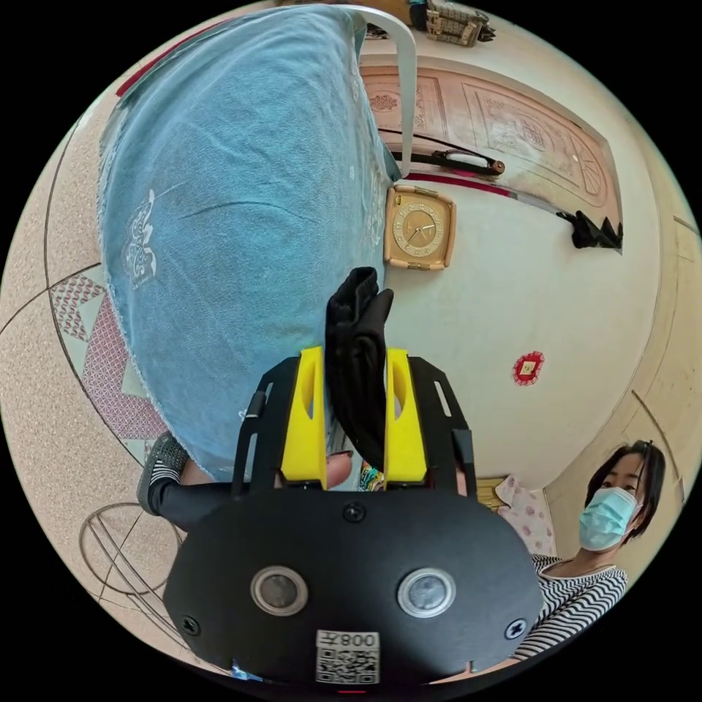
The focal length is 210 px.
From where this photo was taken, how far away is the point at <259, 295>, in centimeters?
18.0 cm
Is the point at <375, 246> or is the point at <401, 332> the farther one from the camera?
the point at <401, 332>
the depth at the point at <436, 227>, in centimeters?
107.4 cm
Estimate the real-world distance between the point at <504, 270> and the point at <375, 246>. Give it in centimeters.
105.5 cm
